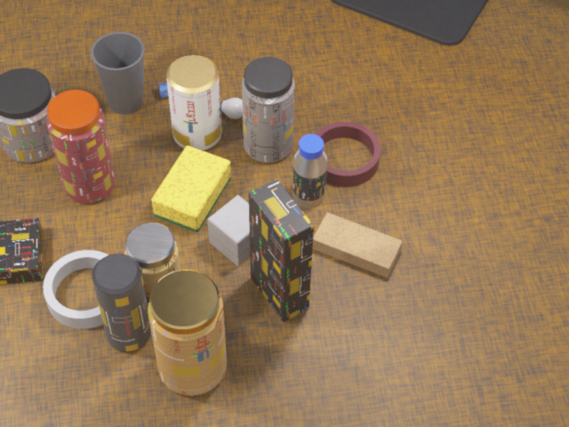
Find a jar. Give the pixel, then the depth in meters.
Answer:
(188, 332), 1.096 meters

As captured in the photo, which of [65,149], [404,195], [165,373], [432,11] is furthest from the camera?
[432,11]

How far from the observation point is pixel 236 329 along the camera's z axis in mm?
1262

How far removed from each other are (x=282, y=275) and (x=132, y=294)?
0.168m

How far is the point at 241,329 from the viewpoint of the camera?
1262 millimetres

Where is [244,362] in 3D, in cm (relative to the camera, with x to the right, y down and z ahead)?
(-4.6, 17.4, 123.6)

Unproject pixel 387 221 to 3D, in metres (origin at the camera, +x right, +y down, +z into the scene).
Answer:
(0.132, 0.010, 1.359)

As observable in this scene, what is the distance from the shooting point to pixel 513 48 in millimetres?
1544

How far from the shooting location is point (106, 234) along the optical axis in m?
1.341

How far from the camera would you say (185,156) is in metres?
1.371

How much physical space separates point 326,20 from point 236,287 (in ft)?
1.584

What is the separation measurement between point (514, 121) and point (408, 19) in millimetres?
232

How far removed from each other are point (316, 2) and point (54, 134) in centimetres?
51.3

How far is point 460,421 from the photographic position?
119.5 cm

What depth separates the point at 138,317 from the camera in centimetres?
119.1

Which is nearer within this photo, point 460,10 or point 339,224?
point 339,224

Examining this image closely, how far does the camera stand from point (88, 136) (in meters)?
1.265

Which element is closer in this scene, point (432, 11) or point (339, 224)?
point (339, 224)
